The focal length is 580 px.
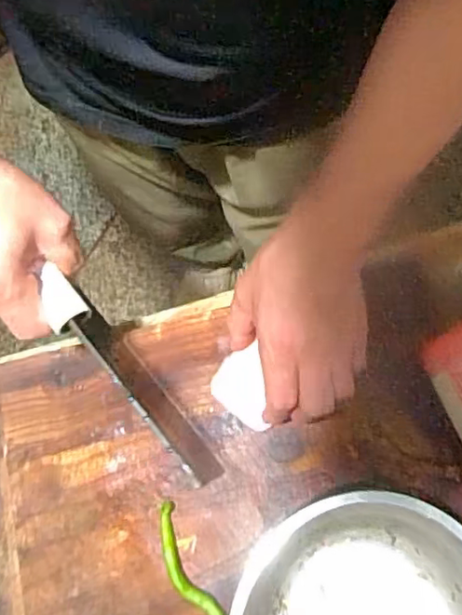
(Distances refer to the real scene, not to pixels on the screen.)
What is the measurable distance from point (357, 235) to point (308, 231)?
34 mm

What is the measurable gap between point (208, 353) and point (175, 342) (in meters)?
0.030

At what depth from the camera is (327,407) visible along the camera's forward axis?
437mm

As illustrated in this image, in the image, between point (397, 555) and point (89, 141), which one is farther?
point (89, 141)

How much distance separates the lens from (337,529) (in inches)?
17.60

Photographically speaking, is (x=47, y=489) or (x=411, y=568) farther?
(x=47, y=489)

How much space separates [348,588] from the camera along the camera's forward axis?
451 mm

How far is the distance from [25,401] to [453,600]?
14.31 inches

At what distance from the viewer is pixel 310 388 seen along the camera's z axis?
0.431 metres

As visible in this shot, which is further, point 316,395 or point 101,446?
point 101,446

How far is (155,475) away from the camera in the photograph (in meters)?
0.492

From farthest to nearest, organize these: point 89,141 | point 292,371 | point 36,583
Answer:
point 89,141 > point 36,583 > point 292,371

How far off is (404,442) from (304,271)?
0.597 feet

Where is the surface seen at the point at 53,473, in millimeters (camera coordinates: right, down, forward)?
(-137, 128, 497)

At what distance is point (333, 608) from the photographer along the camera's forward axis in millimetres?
449

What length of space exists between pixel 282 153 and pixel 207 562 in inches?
13.62

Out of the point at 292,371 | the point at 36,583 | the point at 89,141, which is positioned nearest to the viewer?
the point at 292,371

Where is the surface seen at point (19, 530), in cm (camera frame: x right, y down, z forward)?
(-15.9, 16.8, 48.8)

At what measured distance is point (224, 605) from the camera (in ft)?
1.511

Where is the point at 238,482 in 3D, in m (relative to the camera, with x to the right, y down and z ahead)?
(0.009, 0.138, 0.487)

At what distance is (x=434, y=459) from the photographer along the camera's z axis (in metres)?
0.476

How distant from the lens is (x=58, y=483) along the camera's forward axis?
1.623 ft

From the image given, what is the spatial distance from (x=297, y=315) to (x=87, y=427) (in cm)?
20.6
